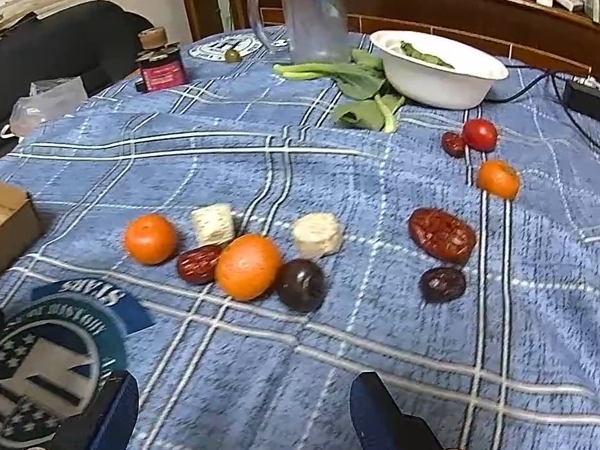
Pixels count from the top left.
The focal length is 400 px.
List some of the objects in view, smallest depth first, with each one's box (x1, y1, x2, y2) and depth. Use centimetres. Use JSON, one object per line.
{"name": "dark brown round fruit", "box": [420, 267, 466, 303], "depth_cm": 18.9}
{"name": "dark brown round fruit", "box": [276, 259, 327, 313], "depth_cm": 19.3}
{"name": "red dried date", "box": [408, 208, 476, 264], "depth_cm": 20.6}
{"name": "red dried date", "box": [176, 245, 223, 285], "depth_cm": 22.4}
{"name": "red cherry tomato", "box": [462, 119, 498, 152], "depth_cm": 27.9}
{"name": "dark brown round fruit", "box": [441, 132, 466, 158], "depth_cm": 28.4}
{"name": "white bowl", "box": [371, 31, 508, 110], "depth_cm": 30.5}
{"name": "green leafy vegetable", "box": [334, 99, 386, 131], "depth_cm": 34.4}
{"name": "green leafy vegetable", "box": [274, 63, 386, 100], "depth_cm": 39.3}
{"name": "green leafy vegetable", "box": [352, 49, 384, 73], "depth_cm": 41.4}
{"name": "small jar", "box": [137, 27, 188, 92], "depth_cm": 44.9}
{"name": "clear plastic bag", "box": [8, 77, 88, 138], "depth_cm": 71.8}

